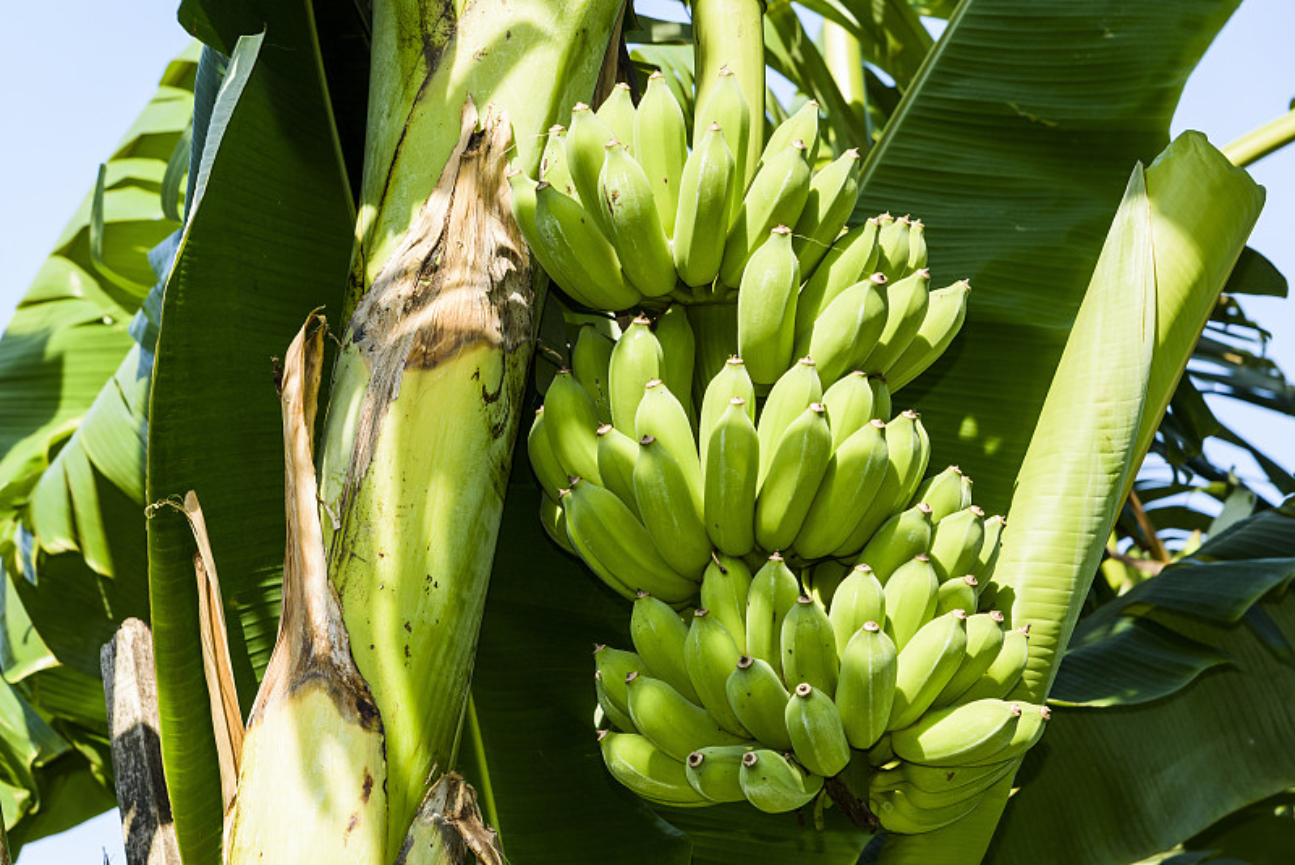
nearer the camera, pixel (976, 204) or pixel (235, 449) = pixel (235, 449)
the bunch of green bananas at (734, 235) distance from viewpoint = 1.27 m
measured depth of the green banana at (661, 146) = 1.27 m
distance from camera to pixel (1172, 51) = 1.55 m
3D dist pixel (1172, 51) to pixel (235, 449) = 0.89 m
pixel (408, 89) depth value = 1.29 m
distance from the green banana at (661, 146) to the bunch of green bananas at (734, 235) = 0.08 m
